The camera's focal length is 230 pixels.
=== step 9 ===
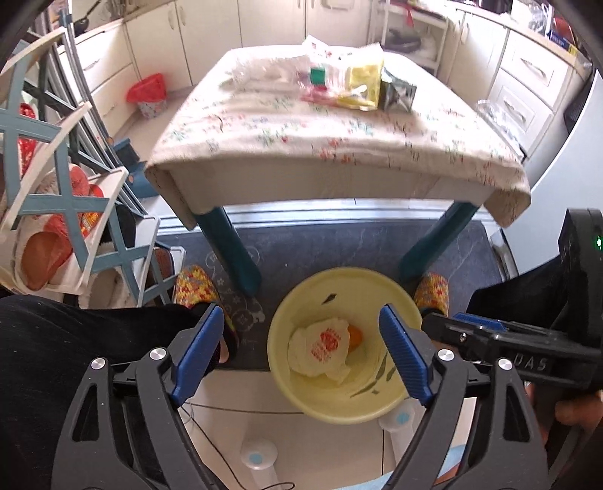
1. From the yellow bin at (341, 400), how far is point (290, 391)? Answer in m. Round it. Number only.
0.15
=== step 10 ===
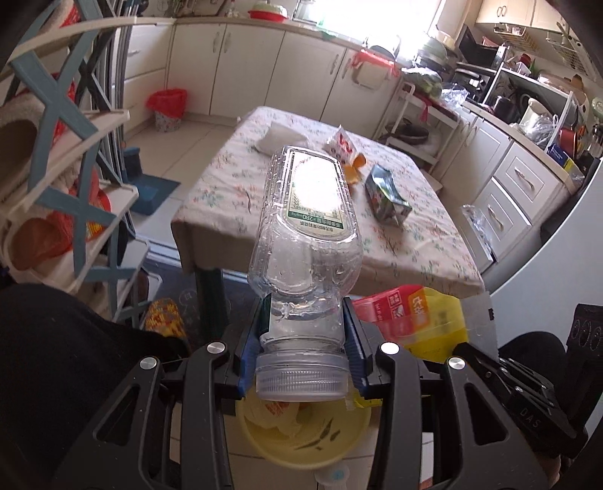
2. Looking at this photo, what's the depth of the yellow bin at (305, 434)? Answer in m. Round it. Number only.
0.39
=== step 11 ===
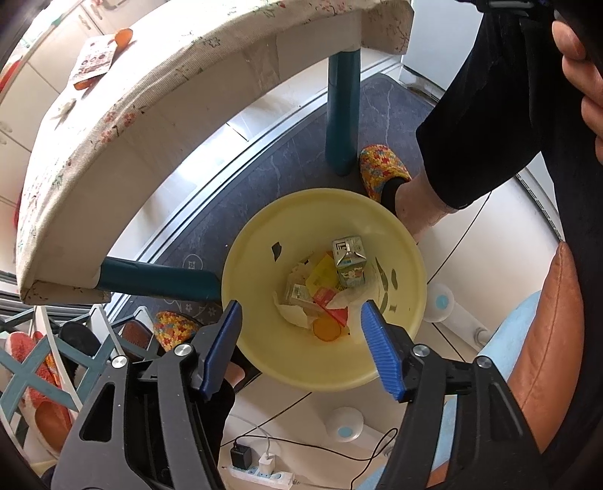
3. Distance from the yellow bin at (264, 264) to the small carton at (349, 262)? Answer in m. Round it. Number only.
0.12
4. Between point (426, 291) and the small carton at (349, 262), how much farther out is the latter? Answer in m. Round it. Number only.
0.11
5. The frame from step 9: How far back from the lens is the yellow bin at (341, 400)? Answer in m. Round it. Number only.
0.33
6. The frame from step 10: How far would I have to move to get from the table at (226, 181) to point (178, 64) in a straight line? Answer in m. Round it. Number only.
1.48
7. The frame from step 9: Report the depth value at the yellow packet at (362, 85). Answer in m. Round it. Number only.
0.24
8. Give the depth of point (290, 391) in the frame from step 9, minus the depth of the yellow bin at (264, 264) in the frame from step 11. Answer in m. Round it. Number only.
-0.09
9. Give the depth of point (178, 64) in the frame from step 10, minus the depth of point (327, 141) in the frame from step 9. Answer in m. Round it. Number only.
0.81
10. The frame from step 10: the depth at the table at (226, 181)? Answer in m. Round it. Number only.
0.30
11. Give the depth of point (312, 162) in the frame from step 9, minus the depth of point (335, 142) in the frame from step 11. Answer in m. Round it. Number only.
-0.23
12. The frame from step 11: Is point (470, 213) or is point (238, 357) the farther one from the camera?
point (470, 213)
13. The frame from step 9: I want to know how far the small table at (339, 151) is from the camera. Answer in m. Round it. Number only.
0.20
